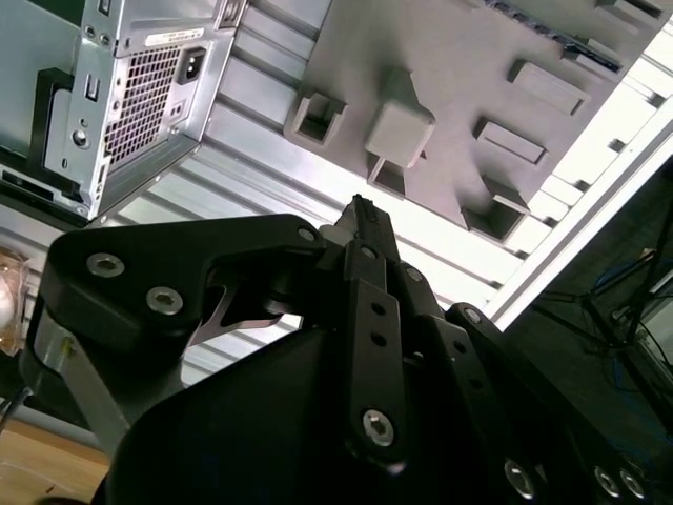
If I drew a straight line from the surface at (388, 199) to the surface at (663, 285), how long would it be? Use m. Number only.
1.106
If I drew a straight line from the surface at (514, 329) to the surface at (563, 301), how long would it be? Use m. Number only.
0.189
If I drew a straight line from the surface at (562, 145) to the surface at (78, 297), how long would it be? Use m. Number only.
0.358
